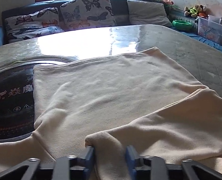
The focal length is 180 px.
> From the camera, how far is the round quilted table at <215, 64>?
about 15.7 in
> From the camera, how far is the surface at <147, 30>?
about 25.0 in
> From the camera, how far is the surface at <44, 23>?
about 66.3 in
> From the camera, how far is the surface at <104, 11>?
about 76.3 in
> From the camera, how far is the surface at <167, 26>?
about 83.7 in
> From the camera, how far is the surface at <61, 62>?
about 14.6 in
